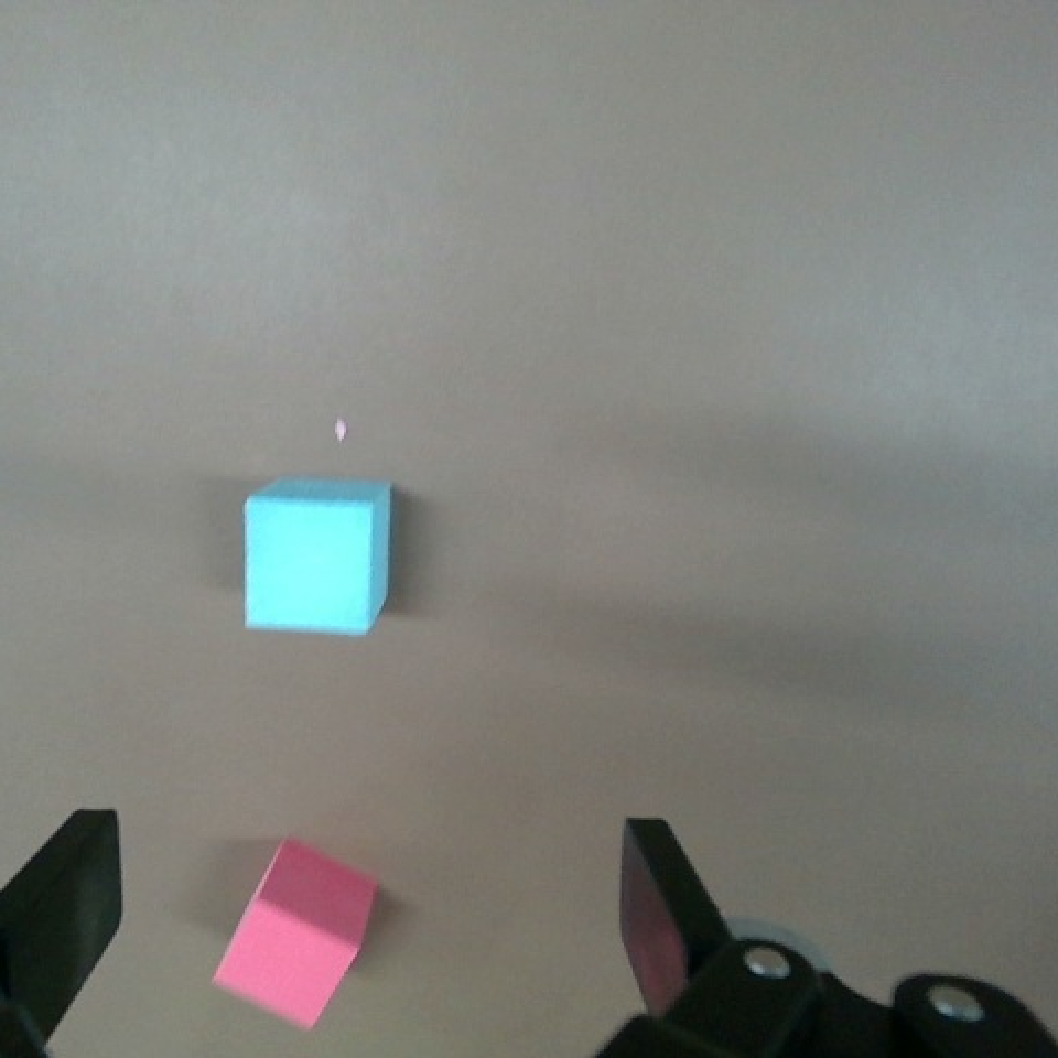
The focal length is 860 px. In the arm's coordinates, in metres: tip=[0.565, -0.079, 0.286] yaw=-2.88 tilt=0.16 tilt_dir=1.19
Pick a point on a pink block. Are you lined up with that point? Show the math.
Pink block: at (289, 957)
Where the gripper would land: (457, 540)
Error right in the picture ≈ -0.089 m
Error up in the picture ≈ -0.220 m
Picture right, in the arm's axes = (cos(yaw), sin(yaw)) = (cos(-2.88), sin(-2.88)) = (-0.966, -0.259)
Picture up, in the arm's axes = (-sin(yaw), cos(yaw)) = (0.259, -0.966)
Move = error right × picture right + error up × picture up = -0.089 × (-0.966, -0.259) + (-0.220) × (0.259, -0.966) = (0.029, 0.236) m
New position = tip + move = (0.565, -0.079) + (0.029, 0.236) = (0.594, 0.157) m
Length of the move = √(0.029² + 0.236²) = 0.238 m
Lined up (within 0.02 m)? 0.238 ≥ 0.02, so no
